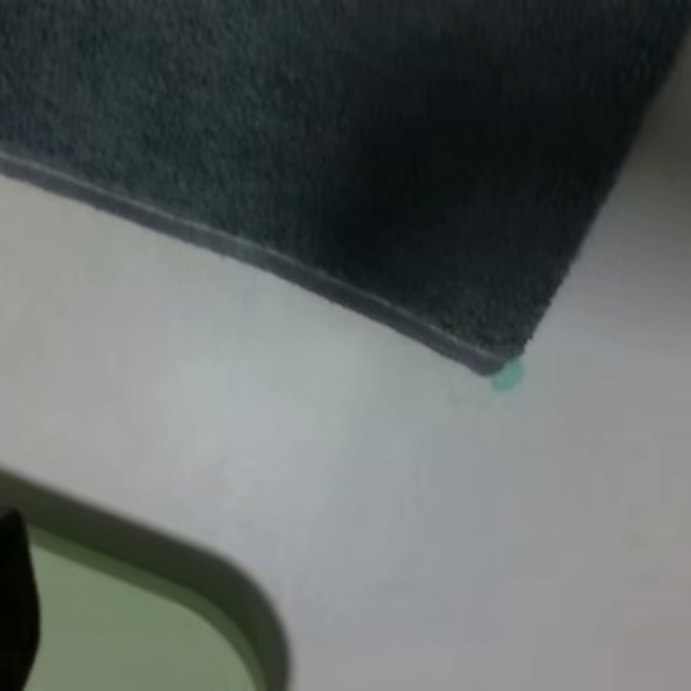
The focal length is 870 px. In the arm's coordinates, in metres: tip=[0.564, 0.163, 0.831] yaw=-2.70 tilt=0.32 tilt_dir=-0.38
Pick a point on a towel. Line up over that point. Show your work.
Towel: at (321, 130)
Where the gripper would land: (452, 413)
Offset right in the picture: about -0.031 m
Offset up in the picture: about 0.066 m
Picture right, in the arm's axes = (cos(yaw), sin(yaw)) = (cos(-2.70), sin(-2.70)) = (-0.904, -0.427)
Picture up, in the arm's axes = (-sin(yaw), cos(yaw)) = (0.427, -0.904)
Move = offset right * picture right + offset up * picture up = -0.031 * (-0.904, -0.427) + 0.066 * (0.427, -0.904) = (0.056, -0.046) m
Target = tip + move = (0.564, 0.163) + (0.056, -0.046) = (0.620, 0.117) m
Length of the move = sqrt(0.056^2 + (-0.046)^2) = 0.072 m
Lined up before the move (within 0.02 m)? 0.072 >= 0.02, so no
